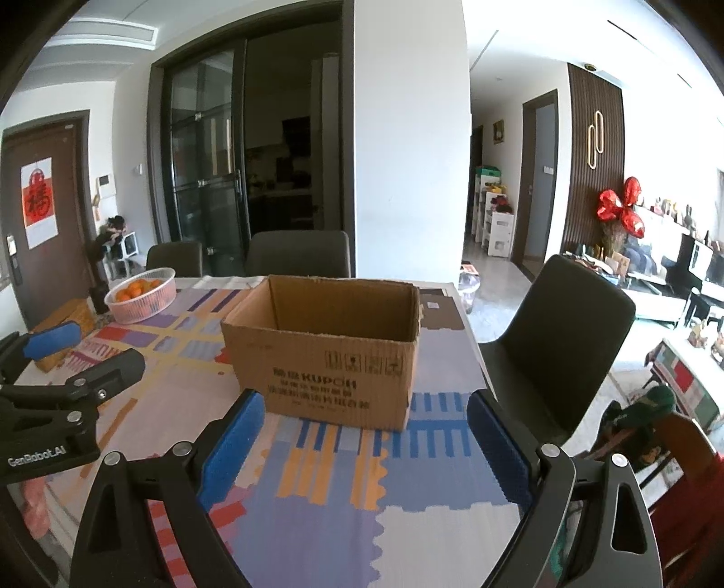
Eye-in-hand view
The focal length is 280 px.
Report the point-to-point distance between the open-topped cardboard box located at (326, 362) and point (392, 291). [centimetres]
=> 15.6 cm.
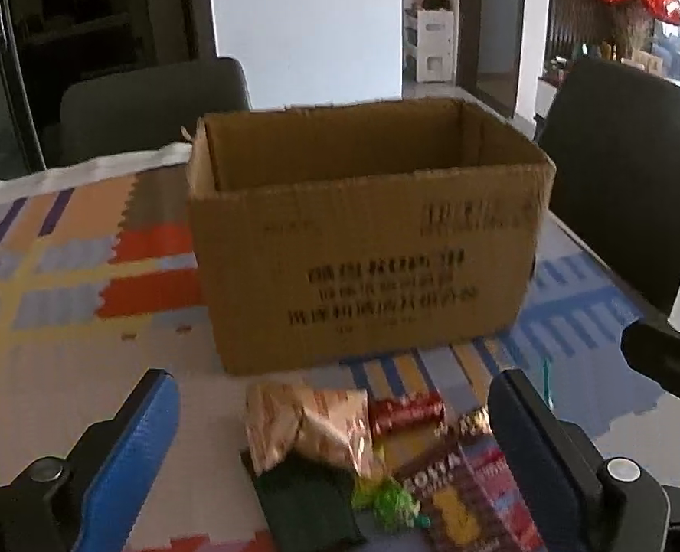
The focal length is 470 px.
Report the point-to-point distance between point (304, 311) and the cardboard box located at (370, 234). [centimetres]
=> 7.0 cm.
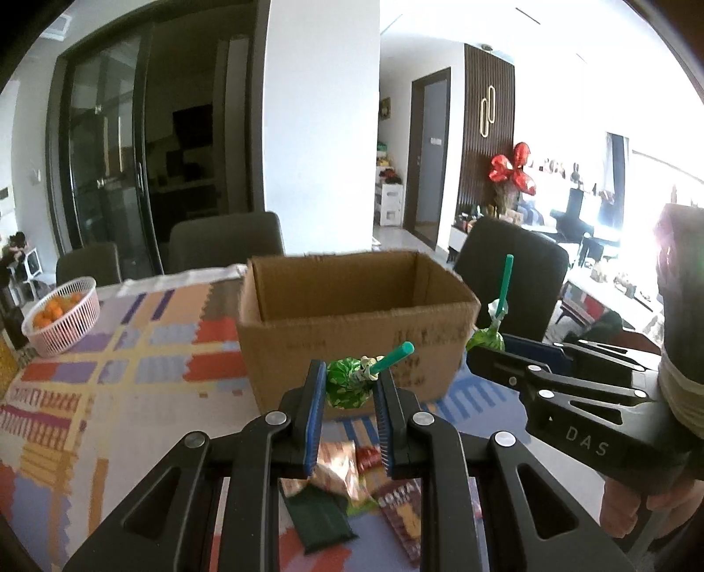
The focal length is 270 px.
Report the point-to-point distance between the green lollipop located at (346, 387) and point (372, 294). [centimetres]
=> 27.5 cm.
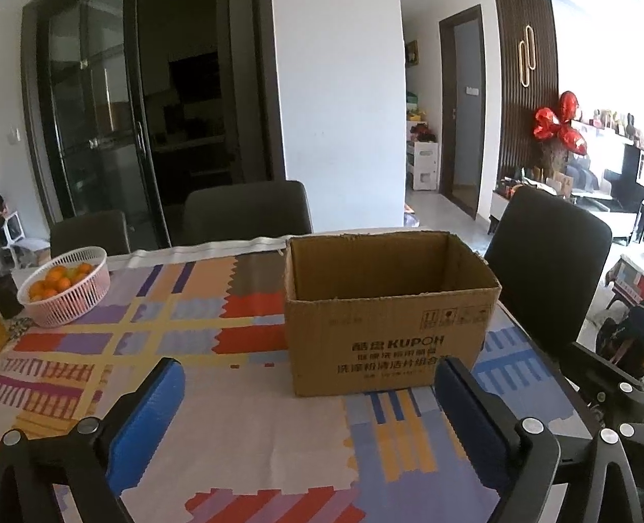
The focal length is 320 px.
Report the point-to-point distance between the patterned tablecloth located at (237, 409) and the open-topped cardboard box located at (390, 339). [centimetres]
=> 20.7 cm.
